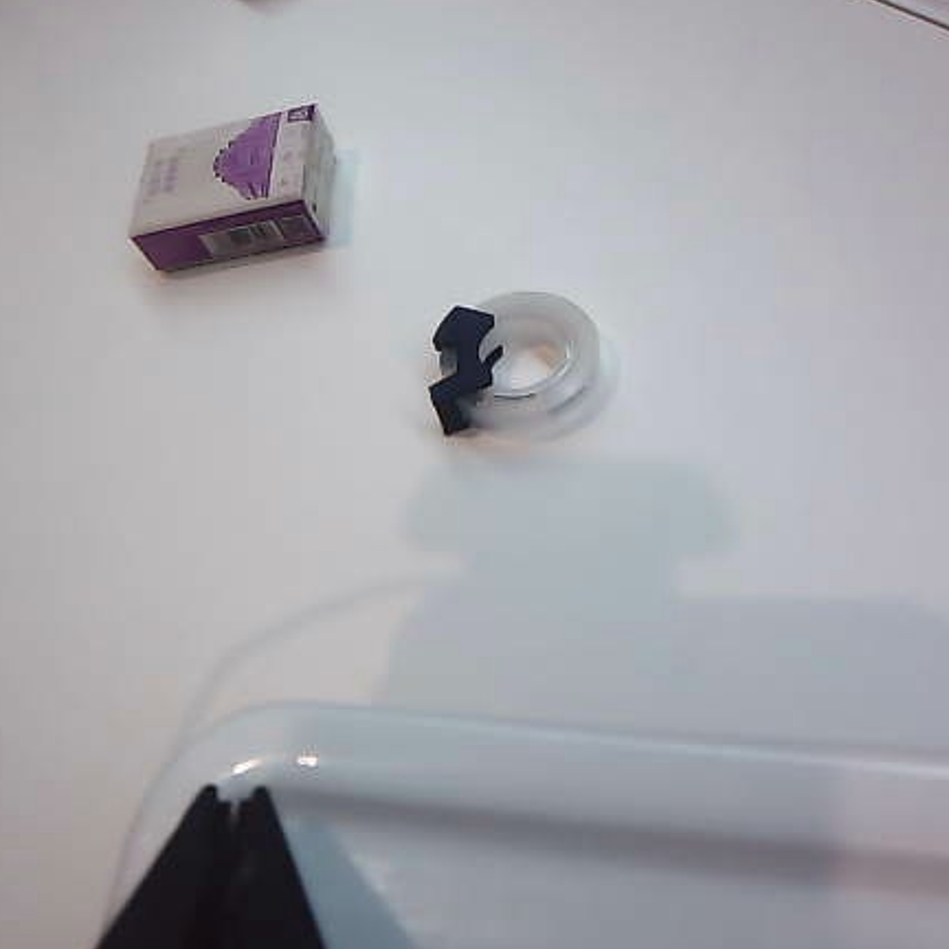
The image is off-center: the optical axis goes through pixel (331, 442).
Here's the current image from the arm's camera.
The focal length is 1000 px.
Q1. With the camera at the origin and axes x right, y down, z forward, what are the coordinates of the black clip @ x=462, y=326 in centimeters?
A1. (4.2, -3.7, 31.9)

